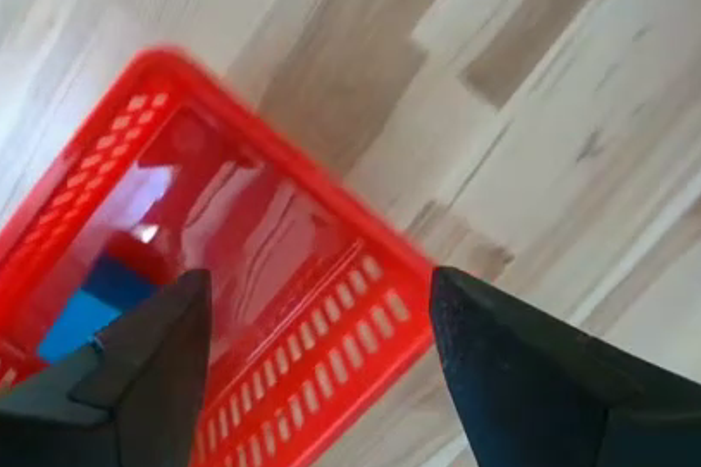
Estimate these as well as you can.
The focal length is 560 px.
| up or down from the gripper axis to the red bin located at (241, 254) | down |
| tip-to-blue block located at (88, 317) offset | left: 7.1 cm, down: 4.2 cm, forward: 5.9 cm |
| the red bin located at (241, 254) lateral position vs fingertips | left: 2.4 cm |
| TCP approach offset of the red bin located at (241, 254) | 9.2 cm |
